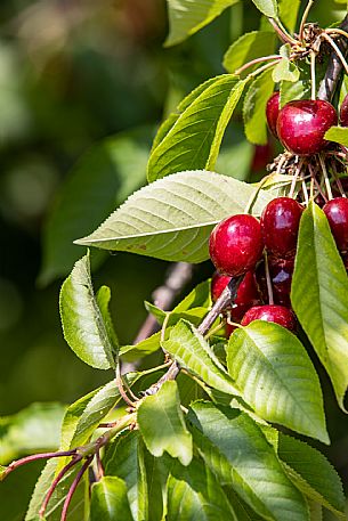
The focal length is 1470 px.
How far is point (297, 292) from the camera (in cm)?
51.5
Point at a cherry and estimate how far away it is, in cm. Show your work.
Location: (236, 244)
Endpoints: (224, 274), (248, 214)
Size in the image = √((248 − 224)² + (274 − 214)²) = 65 px
Actual size ≈ 2.4 cm
Depth = focal length × actual size ÷ size in the image = 1470 × 2.4 ÷ 65 = 54.3 cm
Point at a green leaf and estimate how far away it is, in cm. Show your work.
Location: (175, 217)
Endpoints: (77, 242), (270, 192)
Size in the image = √((270 − 77)² + (242 − 192)²) = 199 px
Actual size ≈ 7.8 cm
Depth = focal length × actual size ÷ size in the image = 1470 × 7.8 ÷ 199 = 57.6 cm
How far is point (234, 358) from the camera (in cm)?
53.3
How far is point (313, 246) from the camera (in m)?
0.527
